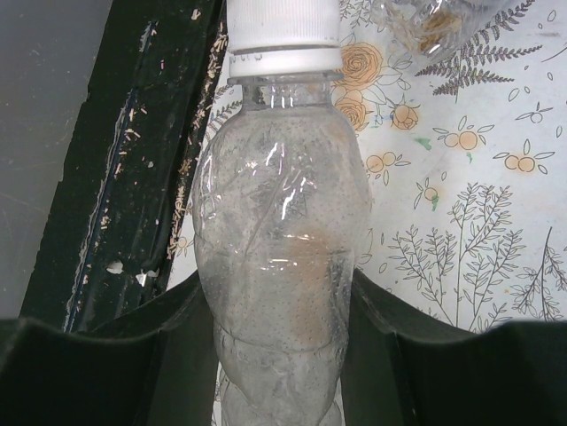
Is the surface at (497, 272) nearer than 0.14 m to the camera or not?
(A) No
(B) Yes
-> (A)
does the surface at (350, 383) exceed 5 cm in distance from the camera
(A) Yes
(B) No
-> (A)
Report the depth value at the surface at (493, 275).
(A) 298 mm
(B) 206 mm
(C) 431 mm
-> (B)
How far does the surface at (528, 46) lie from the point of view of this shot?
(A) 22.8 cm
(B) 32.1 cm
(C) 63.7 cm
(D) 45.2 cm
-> (A)
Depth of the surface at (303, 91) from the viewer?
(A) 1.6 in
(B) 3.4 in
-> (B)
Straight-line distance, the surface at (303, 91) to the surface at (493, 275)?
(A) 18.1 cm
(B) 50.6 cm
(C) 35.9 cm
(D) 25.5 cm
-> (A)
